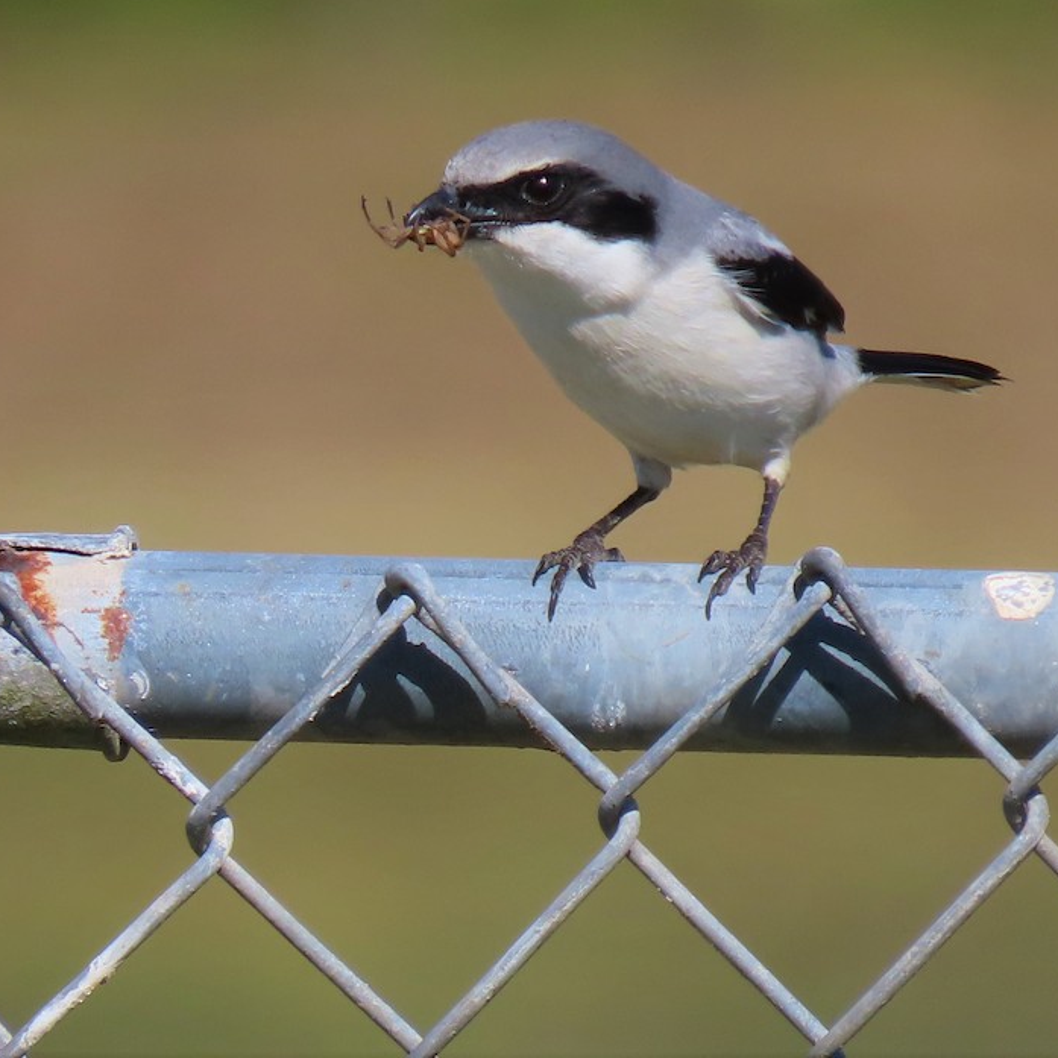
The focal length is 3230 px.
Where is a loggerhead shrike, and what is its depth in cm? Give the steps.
Location: (654, 316)
Edges: (459, 152), (797, 437)
Apparent size = √((797 − 459)² + (437 − 152)²) = 442 px
True size ≈ 8.2 cm
Distance = focal length × true size ÷ apparent size = 3230 × 8.2 ÷ 442 = 59.9 cm
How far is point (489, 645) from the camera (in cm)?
37.8
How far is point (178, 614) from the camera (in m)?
0.378
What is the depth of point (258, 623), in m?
0.378
